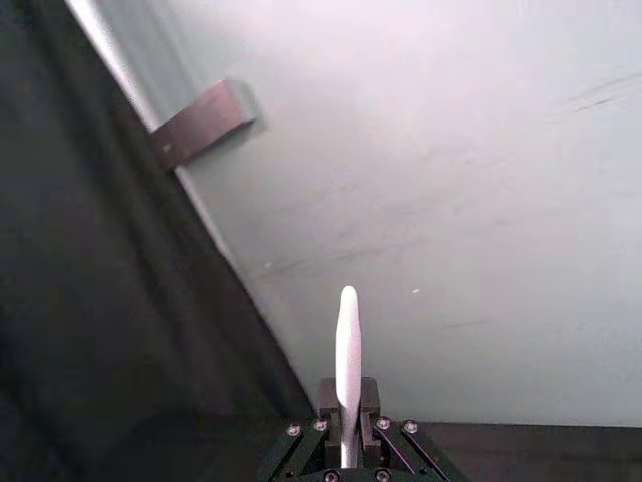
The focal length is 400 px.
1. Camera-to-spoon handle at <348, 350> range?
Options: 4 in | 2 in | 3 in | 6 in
6 in
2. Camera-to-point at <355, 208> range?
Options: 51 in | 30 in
30 in
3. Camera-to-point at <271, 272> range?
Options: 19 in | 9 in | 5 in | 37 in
37 in
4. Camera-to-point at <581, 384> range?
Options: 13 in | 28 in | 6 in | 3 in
28 in
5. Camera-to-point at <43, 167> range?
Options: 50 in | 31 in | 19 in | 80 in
31 in
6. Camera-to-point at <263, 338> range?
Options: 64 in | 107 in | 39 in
39 in
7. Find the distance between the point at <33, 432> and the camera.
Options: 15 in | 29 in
29 in
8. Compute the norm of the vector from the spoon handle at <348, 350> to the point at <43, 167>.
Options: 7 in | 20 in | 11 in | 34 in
34 in
